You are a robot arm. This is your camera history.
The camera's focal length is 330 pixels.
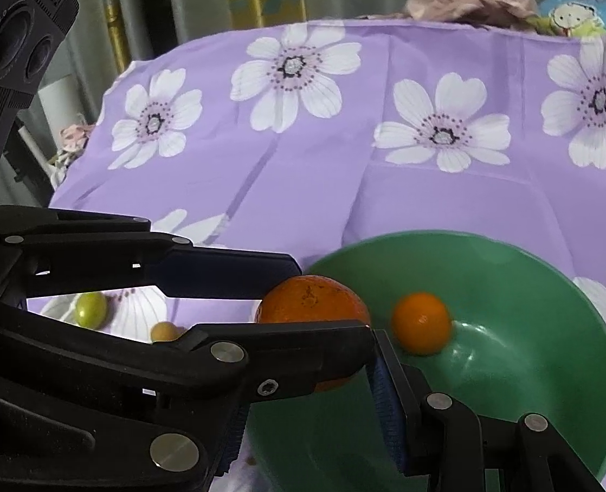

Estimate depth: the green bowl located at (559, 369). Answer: ~0.160 m
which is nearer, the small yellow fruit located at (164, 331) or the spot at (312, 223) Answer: The small yellow fruit located at (164, 331)
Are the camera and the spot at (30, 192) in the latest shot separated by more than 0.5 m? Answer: Yes
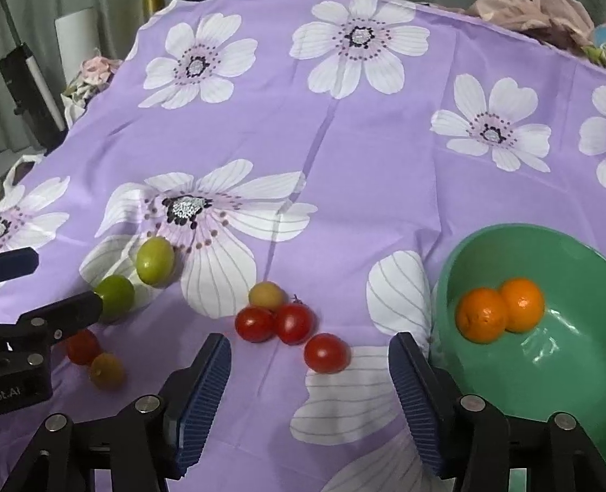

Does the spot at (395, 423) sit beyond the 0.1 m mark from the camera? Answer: Yes
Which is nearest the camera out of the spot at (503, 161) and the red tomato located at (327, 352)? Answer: The red tomato located at (327, 352)
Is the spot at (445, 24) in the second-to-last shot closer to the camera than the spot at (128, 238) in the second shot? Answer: No
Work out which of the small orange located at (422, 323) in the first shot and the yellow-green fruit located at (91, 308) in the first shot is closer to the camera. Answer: The small orange
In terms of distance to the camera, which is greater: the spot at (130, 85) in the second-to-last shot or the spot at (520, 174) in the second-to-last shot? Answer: The spot at (130, 85) in the second-to-last shot
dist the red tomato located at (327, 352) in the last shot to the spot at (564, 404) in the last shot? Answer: ~0.200 m
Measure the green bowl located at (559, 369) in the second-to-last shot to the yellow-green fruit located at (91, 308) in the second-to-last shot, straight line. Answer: ~0.400 m
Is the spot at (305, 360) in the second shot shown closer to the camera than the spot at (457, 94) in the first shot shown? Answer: Yes
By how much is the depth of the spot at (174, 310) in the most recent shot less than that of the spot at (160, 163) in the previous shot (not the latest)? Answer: 0.338 m
